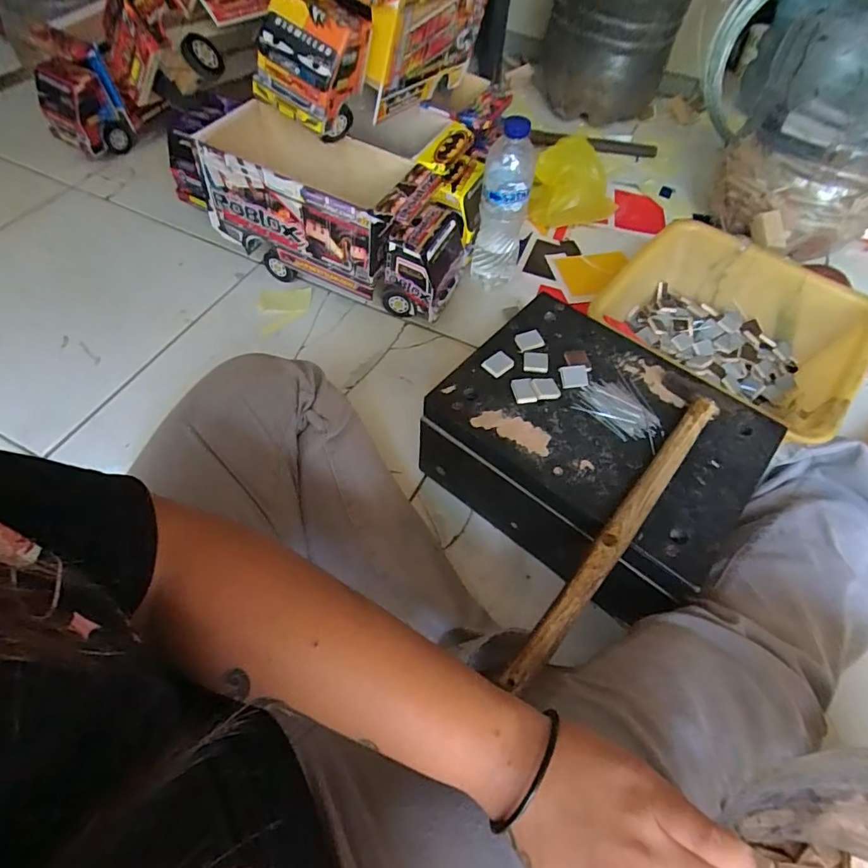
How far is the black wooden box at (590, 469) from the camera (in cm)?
52.1
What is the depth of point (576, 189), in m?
0.778
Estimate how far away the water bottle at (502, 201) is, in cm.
68.2
